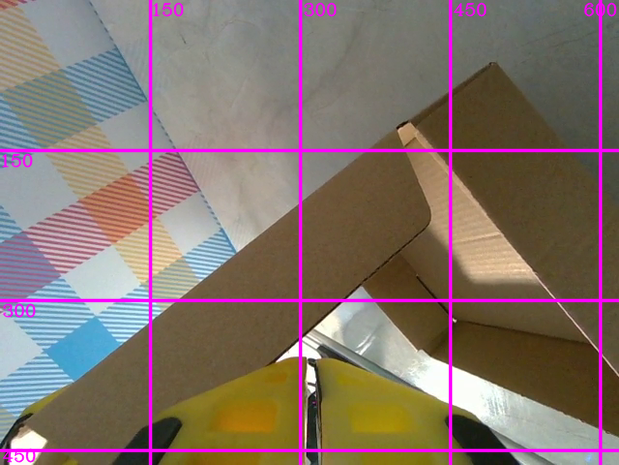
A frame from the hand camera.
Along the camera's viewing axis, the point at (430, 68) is eight inches out.
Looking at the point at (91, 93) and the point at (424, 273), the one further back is the point at (91, 93).
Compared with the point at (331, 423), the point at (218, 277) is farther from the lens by two inches.
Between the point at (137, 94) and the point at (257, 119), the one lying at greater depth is the point at (137, 94).
